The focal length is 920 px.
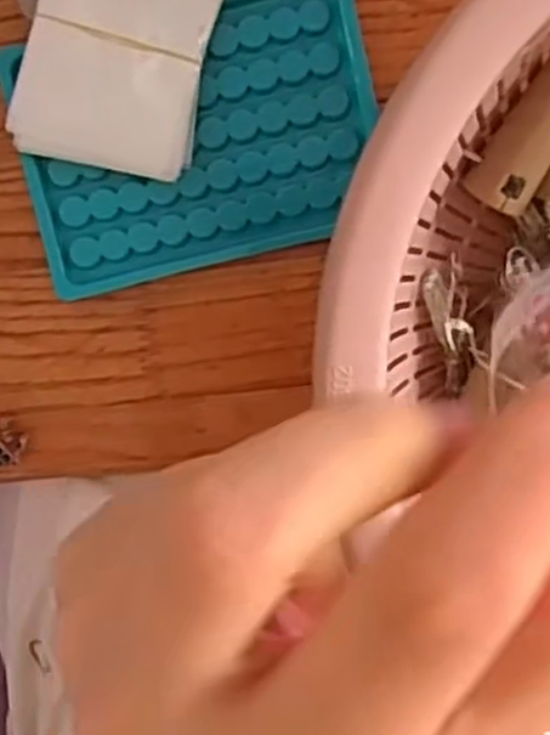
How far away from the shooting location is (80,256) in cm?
35.3

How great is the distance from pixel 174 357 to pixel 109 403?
0.032m

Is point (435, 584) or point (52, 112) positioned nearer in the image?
point (435, 584)

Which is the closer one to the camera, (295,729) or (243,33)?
(295,729)

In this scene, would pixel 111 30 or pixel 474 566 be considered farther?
pixel 111 30

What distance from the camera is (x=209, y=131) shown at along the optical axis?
34.6cm

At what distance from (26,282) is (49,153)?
51mm

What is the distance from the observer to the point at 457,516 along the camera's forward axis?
0.110 meters

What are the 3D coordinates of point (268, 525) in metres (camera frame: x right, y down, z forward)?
(-0.001, 0.018, 0.107)

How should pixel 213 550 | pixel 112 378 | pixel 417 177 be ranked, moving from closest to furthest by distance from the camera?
pixel 213 550 < pixel 417 177 < pixel 112 378

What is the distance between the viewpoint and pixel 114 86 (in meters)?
0.332

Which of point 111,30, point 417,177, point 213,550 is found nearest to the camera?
point 213,550

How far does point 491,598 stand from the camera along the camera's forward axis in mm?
107

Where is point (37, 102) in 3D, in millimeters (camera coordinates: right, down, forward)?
(-87, -97, 334)

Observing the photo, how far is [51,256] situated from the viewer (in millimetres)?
349

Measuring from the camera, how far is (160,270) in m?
0.356

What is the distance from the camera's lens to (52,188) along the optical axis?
1.143 ft

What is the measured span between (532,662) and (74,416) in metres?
0.256

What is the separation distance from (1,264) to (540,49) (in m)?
0.209

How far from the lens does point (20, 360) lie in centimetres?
36.1

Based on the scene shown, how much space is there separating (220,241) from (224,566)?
0.852 ft

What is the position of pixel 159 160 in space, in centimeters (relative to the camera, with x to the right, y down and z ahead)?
(-4.3, -7.6, 33.8)
